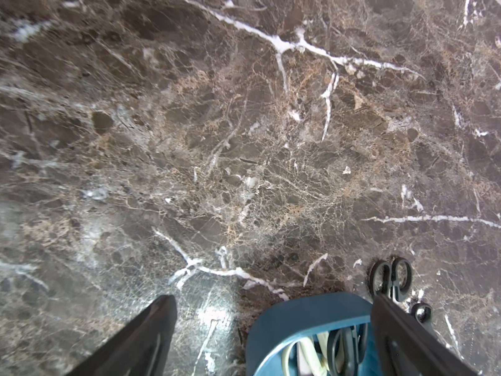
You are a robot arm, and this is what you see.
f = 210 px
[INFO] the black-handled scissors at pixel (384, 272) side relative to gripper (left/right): right
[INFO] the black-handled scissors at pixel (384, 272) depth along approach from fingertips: 123 millimetres
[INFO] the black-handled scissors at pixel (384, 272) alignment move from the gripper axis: 136 millimetres right, 114 millimetres down
